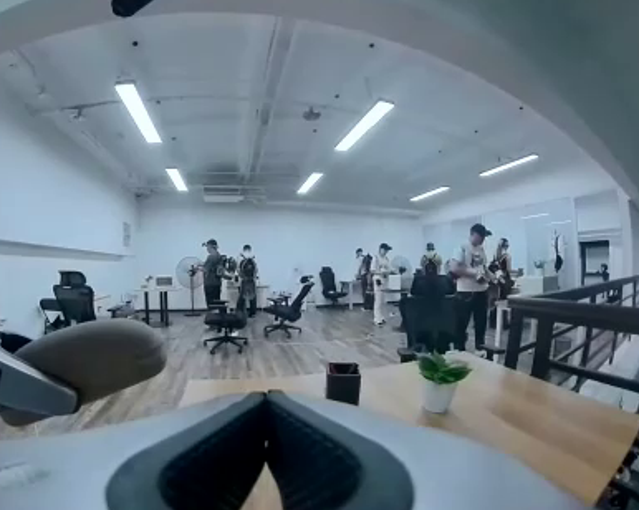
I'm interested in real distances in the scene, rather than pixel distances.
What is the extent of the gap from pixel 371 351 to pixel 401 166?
435.2 centimetres

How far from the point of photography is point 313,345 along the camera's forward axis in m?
3.472

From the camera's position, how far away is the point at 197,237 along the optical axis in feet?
16.571

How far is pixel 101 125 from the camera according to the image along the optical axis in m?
2.606

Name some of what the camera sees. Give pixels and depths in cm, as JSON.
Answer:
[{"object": "black cup", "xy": [341, 383], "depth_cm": 60.7}, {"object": "case", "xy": [98, 355], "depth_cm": 14.3}, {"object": "small potted plant", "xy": [444, 376], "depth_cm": 59.2}]

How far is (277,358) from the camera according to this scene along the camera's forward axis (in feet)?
9.533

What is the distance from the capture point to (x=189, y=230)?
16.440 ft

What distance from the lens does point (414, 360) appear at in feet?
4.768

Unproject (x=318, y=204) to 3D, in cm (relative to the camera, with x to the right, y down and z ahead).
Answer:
(-0.4, -120.1, 593.8)

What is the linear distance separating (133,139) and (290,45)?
3031mm

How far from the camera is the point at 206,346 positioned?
3.125 metres

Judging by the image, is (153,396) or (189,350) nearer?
(153,396)

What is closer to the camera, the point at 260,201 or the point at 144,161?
the point at 144,161

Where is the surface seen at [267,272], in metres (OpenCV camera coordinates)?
(-1.142, 0.384, 5.411)

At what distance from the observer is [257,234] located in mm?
5450

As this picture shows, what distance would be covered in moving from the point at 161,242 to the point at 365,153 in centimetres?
479.5

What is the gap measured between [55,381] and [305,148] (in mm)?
5086

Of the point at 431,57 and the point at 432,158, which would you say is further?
the point at 432,158
